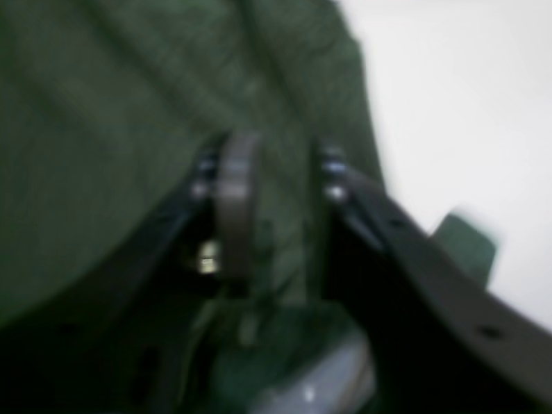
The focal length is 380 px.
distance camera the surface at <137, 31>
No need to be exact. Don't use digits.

two hundred seven millimetres

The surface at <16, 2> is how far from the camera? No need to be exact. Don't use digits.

two hundred six millimetres

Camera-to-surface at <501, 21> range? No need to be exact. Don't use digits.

two hundred thirteen millimetres

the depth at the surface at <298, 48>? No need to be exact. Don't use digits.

two hundred seven millimetres

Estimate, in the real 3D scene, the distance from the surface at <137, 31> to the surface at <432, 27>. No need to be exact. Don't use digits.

one hundred sixty-five millimetres

